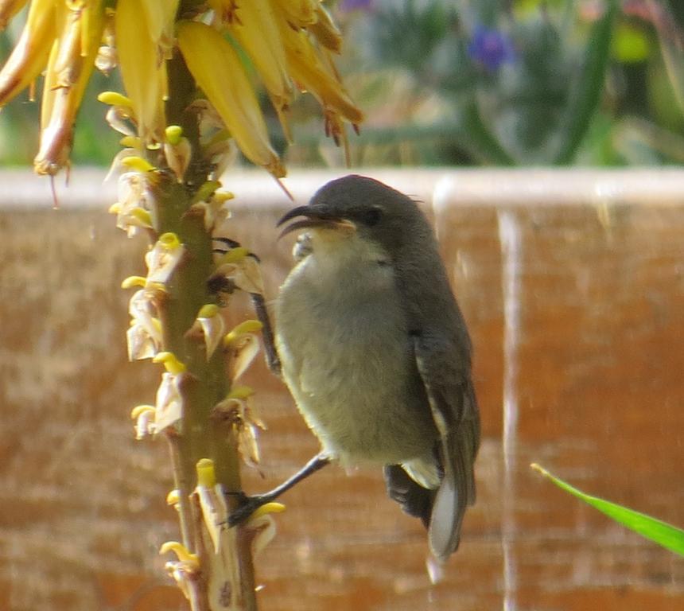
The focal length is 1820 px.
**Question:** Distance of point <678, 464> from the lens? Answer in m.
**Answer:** ~0.566 m

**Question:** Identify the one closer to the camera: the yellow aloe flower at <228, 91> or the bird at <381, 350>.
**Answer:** The yellow aloe flower

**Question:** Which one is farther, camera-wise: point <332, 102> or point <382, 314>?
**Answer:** Point <382, 314>

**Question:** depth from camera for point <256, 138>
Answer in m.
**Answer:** ~0.354 m

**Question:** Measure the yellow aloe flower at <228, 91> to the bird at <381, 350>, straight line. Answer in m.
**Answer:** ~0.144 m

